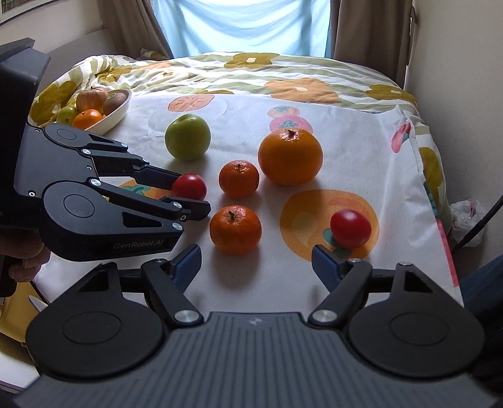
Query: Two claims: the green apple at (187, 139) is to the left of the orange at (290, 155), or the green apple is to the right of the orange at (290, 155), from the camera's view. Which direction appears in the false claim: left or right?
Result: right
Query: Suppose the lens is sharp at the distance of the green apple. Is the kiwi blurry from being behind the focus or in front of the focus?
Result: behind the focus
Query: A tool is carried from the orange at (290, 155) straight over to the kiwi. Does it head right or left in the picture?
Result: left
